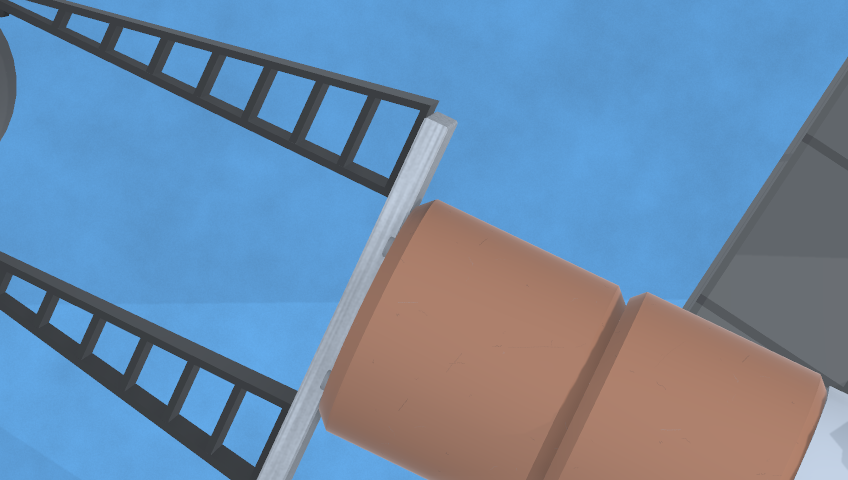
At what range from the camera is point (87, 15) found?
76.8cm

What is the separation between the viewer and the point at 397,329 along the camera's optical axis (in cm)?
74.2

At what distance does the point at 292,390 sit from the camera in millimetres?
782

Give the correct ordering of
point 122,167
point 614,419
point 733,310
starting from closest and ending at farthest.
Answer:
point 614,419 → point 733,310 → point 122,167

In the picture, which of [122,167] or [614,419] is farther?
[122,167]

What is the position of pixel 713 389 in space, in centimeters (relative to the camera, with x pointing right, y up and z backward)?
(6.5, -3.3, -74.1)

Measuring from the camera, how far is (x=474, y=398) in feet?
2.431

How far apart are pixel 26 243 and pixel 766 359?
1.171 meters

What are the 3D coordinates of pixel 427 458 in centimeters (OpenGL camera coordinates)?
(0.1, -4.9, -75.3)

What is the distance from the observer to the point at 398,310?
74.2 centimetres

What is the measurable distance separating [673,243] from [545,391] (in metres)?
1.153

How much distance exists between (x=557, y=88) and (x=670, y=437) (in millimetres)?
1156

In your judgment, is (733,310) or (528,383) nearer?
(528,383)

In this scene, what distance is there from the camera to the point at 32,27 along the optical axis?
188.4 centimetres

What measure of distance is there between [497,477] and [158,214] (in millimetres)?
1151

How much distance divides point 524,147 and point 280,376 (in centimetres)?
19.0

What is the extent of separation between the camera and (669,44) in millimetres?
1884

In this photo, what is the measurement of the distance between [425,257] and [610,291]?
0.044 metres

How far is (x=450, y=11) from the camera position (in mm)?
1884

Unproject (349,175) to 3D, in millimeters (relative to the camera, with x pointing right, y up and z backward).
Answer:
(-17, 15, -761)

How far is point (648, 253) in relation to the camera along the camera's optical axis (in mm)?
1886

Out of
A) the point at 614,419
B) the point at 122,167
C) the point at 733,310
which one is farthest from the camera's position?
the point at 122,167
